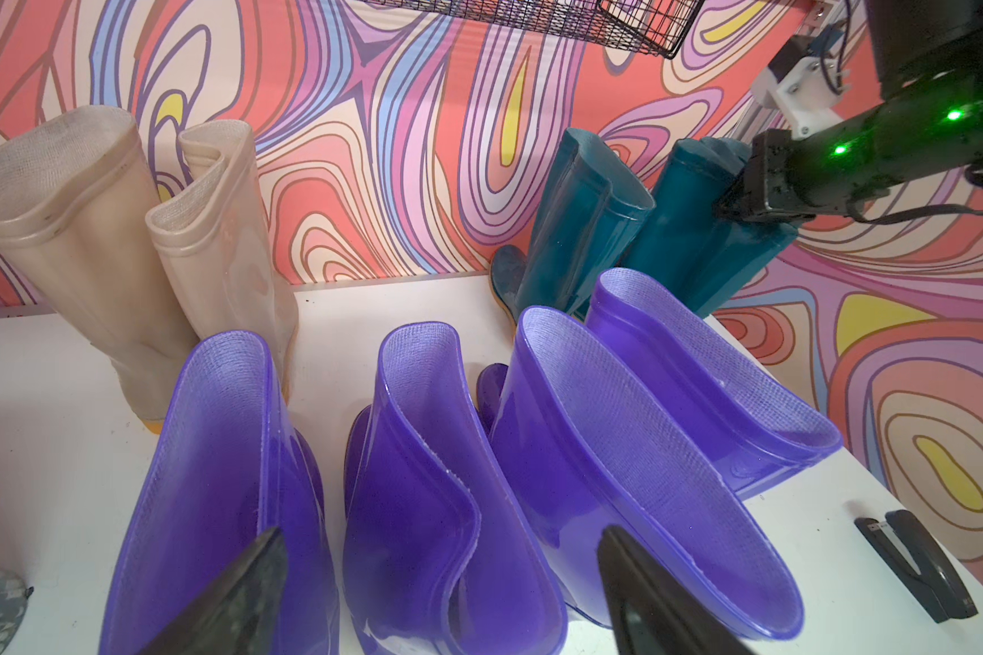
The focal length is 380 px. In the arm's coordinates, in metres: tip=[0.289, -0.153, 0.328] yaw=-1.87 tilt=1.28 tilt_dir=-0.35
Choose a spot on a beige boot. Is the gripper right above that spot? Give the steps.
Beige boot: pixel (56, 199)
Spot straight below the gripper: below the picture
Offset right in the picture: about -0.233 m
Offset up in the picture: about 0.188 m
Picture right, in the arm's axes = (cos(yaw), sin(yaw)) = (cos(-1.87), sin(-1.87)) = (-0.295, -0.956)
Picture up, in the arm's axes = (-sin(yaw), cos(yaw)) = (0.956, -0.295)
Move = offset right * picture right + offset up * picture up = -0.233 * (-0.295, -0.956) + 0.188 * (0.956, -0.295) = (0.248, 0.167) m
New position = tip + move = (0.289, -0.153) + (0.248, 0.167) = (0.537, 0.014) m
Length of the move = sqrt(0.248^2 + 0.167^2) = 0.299 m
Lined up (within 0.02 m)? 0.299 >= 0.02, so no
